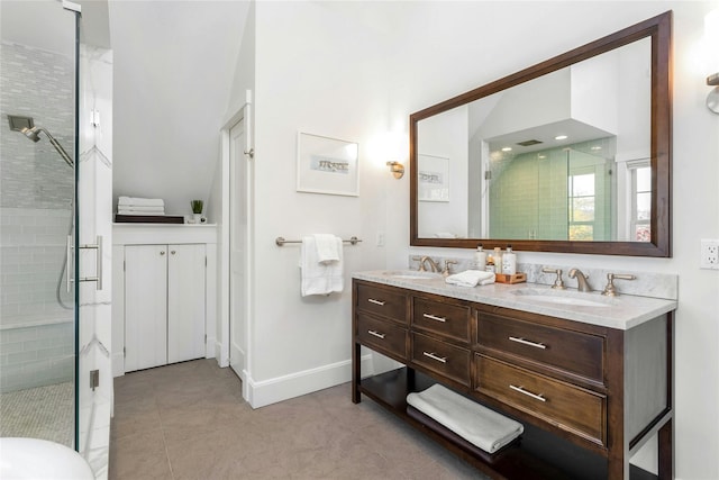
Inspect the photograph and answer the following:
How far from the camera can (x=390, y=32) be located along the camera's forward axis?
2.90 metres

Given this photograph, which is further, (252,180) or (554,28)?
(252,180)

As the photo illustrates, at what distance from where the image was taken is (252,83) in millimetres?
2352

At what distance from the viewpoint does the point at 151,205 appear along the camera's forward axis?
118 inches

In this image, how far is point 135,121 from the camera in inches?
107

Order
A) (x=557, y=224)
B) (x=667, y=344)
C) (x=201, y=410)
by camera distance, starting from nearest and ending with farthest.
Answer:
(x=667, y=344), (x=557, y=224), (x=201, y=410)

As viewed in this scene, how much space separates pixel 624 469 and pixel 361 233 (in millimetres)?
2013

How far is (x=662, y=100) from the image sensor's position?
57.7 inches

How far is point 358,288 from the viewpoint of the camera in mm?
2326

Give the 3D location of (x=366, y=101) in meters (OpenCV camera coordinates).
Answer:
(0.06, -1.09, 2.81)

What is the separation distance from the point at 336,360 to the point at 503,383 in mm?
1473

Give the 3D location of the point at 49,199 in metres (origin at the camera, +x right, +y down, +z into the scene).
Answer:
(-1.43, -0.19, 1.66)

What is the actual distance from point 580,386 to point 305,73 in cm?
237

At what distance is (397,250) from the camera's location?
9.42 feet

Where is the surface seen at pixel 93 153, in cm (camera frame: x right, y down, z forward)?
(-149, -48, 200)

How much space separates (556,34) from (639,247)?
117 cm

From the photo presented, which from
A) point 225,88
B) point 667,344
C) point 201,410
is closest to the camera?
point 667,344

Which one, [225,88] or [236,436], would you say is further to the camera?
[225,88]

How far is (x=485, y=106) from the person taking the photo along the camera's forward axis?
2.19 metres

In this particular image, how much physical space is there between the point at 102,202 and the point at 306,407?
1.73 metres

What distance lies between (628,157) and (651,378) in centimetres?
92

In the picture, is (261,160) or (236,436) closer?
(236,436)

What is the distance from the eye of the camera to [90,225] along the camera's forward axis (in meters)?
1.97
